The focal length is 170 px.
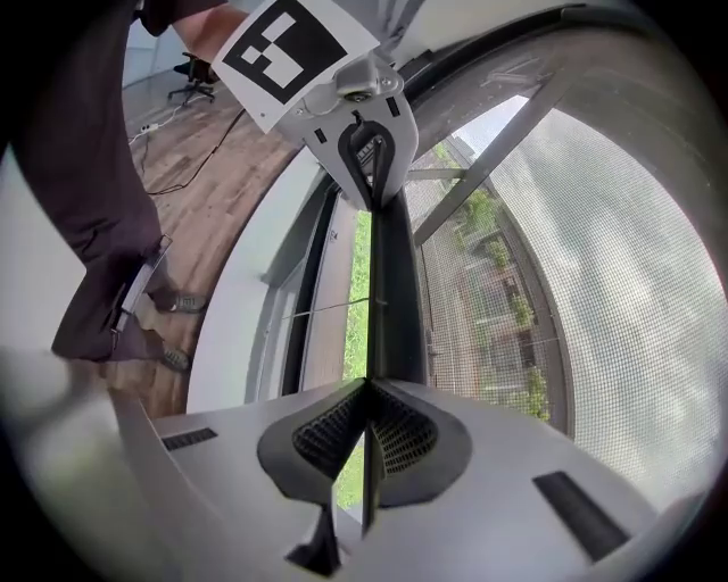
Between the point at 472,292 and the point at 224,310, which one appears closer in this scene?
the point at 472,292

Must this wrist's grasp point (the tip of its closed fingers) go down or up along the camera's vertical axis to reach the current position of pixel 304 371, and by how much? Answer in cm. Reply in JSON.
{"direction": "down", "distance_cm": 6.7}

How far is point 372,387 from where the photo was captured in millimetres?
98

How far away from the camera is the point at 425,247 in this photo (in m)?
0.55

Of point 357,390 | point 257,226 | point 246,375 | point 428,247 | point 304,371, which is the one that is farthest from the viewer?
point 257,226

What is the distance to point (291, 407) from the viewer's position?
0.211ft

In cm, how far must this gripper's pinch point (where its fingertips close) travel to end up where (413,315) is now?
5.7

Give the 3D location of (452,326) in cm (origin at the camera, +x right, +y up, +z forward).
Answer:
(21.0, -7.8, 38.3)

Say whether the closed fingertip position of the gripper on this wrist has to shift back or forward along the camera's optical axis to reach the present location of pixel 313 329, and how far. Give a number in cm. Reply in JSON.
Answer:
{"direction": "forward", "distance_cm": 18.4}

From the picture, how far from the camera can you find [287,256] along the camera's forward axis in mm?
753

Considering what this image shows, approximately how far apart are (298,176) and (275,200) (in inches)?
18.80

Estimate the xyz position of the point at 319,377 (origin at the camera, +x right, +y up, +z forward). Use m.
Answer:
(-0.081, -0.147, 0.281)

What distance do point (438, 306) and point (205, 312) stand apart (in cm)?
118.8

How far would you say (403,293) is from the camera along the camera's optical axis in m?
0.12

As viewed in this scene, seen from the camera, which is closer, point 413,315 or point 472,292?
point 413,315

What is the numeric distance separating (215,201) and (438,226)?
152.4cm

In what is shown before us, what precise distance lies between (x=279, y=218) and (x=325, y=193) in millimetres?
996

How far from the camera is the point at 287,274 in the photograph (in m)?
0.88

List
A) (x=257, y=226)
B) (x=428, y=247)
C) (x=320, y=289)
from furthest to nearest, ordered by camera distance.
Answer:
1. (x=257, y=226)
2. (x=428, y=247)
3. (x=320, y=289)

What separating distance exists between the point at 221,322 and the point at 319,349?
89.2cm

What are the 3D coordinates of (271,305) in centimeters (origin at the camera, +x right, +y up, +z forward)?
(-59.6, -6.8, 101.5)

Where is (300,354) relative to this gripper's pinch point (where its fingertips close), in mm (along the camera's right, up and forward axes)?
(-96, -43, 152)

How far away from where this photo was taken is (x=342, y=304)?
1.200 feet

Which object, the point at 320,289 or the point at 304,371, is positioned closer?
the point at 304,371

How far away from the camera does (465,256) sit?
0.39 m

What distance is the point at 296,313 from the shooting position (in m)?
0.29

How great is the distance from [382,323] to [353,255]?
362 millimetres
